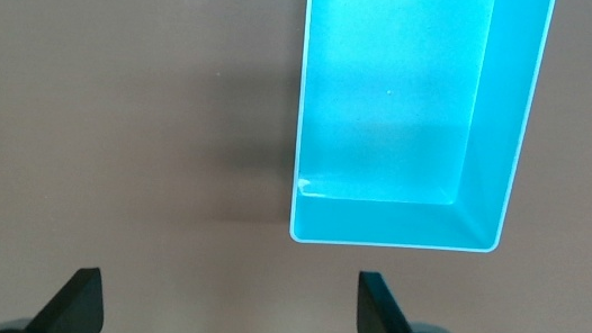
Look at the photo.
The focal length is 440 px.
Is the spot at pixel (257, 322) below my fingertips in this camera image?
Yes.
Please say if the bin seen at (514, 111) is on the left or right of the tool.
For the bin seen at (514, 111), it's right.
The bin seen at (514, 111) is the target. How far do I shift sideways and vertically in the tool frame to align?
It's 29 centimeters to the right and 4 centimeters up in the gripper's frame.
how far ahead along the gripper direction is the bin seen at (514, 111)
31 centimeters from the fingertips.
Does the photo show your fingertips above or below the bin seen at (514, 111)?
In the photo, the fingertips are below the bin seen at (514, 111).
